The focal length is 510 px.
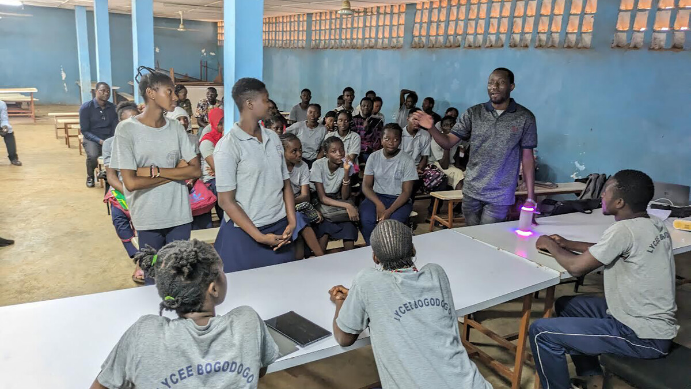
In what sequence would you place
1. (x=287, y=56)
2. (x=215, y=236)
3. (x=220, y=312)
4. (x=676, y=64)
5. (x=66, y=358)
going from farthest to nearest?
1. (x=287, y=56)
2. (x=676, y=64)
3. (x=215, y=236)
4. (x=220, y=312)
5. (x=66, y=358)

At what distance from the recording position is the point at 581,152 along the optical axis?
6.27 meters

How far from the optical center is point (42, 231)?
539 centimetres

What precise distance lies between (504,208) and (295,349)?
7.23 ft

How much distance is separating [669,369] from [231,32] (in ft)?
12.5

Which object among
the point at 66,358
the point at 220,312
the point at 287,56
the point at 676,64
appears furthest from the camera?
the point at 287,56

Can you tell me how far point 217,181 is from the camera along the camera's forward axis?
8.68 feet

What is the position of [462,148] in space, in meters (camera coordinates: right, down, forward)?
(1.54, -0.60, 6.70)

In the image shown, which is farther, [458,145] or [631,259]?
[458,145]

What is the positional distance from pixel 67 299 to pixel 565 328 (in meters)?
2.29

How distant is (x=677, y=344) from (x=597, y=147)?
13.2 ft

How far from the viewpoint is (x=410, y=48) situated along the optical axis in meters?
9.00

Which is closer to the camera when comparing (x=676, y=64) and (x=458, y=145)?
(x=676, y=64)

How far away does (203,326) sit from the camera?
59.9 inches

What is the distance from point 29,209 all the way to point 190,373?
18.8 feet

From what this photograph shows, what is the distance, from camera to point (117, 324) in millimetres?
1956

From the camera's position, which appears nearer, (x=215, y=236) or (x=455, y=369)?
(x=455, y=369)

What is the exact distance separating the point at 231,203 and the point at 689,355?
2.37 m

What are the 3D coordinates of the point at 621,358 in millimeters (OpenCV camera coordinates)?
(1315, 782, 2438)

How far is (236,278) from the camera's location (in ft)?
7.98

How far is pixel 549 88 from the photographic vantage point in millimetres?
6590

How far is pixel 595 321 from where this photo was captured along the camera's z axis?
8.29 ft

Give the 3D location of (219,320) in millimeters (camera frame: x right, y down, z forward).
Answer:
(-382, 379, 1546)
